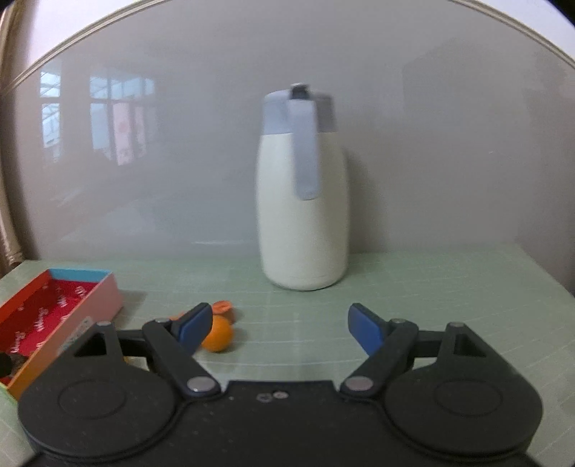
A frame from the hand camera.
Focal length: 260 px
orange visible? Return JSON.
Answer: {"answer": true}
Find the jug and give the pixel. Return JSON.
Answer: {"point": [303, 212]}
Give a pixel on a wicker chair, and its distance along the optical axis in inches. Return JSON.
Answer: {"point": null, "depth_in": null}
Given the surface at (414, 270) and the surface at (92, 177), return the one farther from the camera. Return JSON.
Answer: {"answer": "surface at (92, 177)"}
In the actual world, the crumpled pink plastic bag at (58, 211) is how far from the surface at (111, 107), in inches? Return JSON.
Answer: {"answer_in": null}
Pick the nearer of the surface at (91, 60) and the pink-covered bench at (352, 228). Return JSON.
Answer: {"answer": null}
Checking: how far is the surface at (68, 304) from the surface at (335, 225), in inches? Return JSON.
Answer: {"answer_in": 17.1}
